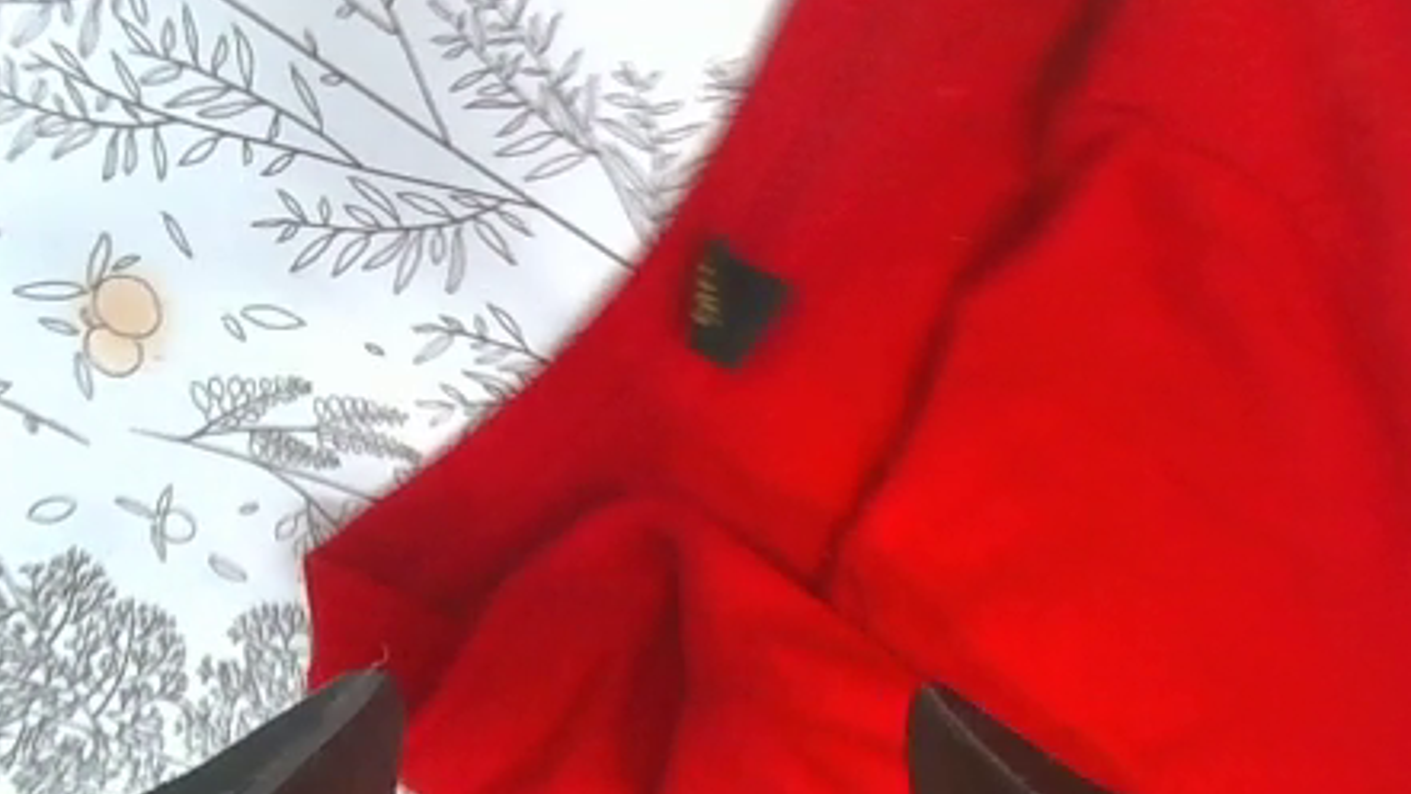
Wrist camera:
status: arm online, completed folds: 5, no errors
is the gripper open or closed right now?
the gripper is open.

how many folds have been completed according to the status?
5 folds

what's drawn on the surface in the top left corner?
leafy branches

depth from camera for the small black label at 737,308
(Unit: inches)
7.6 inches.

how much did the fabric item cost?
can't tell from the photo

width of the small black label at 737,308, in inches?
0.6 inches.

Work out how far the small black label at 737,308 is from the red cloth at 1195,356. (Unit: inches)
2.9 inches.

